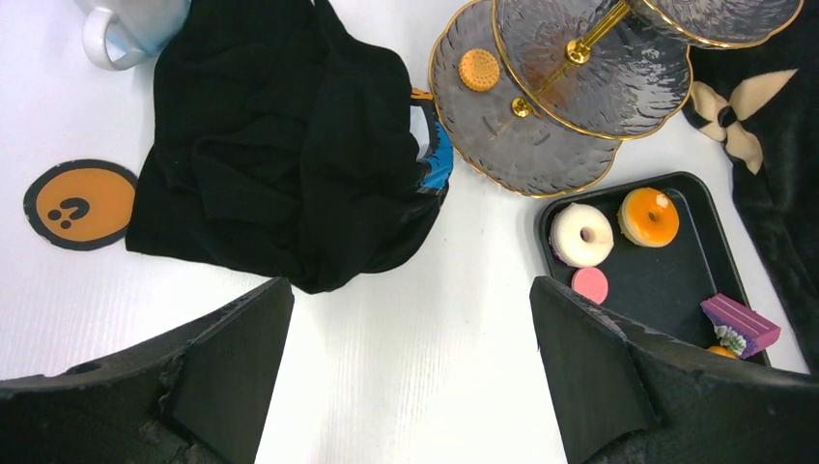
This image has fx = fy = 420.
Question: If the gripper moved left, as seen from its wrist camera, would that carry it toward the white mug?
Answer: Yes

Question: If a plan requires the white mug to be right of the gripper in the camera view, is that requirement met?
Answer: No

